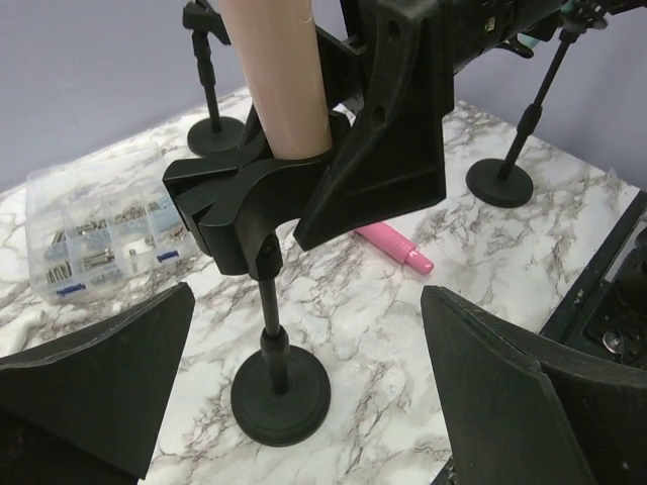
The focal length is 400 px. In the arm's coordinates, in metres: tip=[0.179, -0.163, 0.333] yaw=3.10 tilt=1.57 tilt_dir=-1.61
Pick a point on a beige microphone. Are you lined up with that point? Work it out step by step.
Beige microphone: pixel (273, 34)
Spot straight below the gripper: (308, 471)
Error right in the picture ≈ -0.016 m
Error up in the picture ≈ 0.077 m
Picture right, in the arm's axes = (cos(yaw), sin(yaw)) = (cos(3.10), sin(3.10)) = (-0.999, 0.042)
Picture up, in the arm's axes = (-sin(yaw), cos(yaw)) = (-0.042, -0.999)
Move = error right × picture right + error up × picture up = -0.016 × (-0.999, 0.042) + 0.077 × (-0.042, -0.999) = (0.013, -0.078) m
Goal = tip + move = (0.179, -0.163) + (0.013, -0.078) = (0.192, -0.241) m
Length of the move = √(0.013² + (-0.078)²) = 0.079 m
Lined up (within 0.02 m)? 0.079 ≥ 0.02, so no
